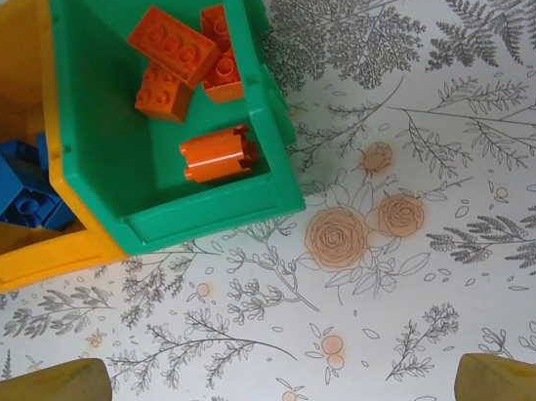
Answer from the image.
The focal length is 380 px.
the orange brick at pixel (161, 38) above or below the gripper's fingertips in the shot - above
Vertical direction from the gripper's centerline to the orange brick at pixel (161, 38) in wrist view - up
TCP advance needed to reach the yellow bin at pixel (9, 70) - 9.9 inches
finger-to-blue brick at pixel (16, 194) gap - 9.3 inches
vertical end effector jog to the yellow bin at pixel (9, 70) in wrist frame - 2.3 inches up
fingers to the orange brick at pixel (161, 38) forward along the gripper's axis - 8.5 inches
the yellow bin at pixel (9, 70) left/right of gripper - left
